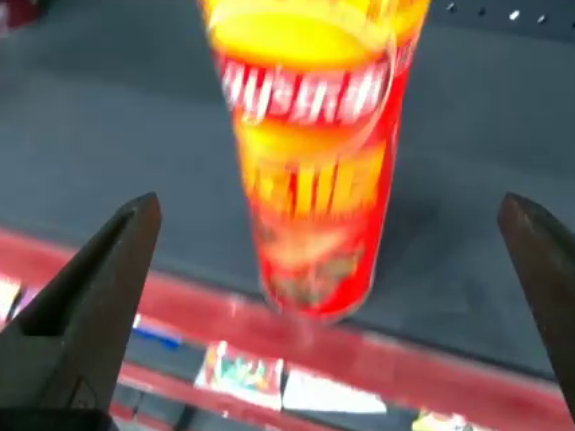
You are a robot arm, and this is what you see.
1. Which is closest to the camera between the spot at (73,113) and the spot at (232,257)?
The spot at (232,257).
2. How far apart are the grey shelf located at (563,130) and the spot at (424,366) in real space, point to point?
Approx. 20.7 cm.
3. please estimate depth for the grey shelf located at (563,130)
Approx. 31.1 cm.
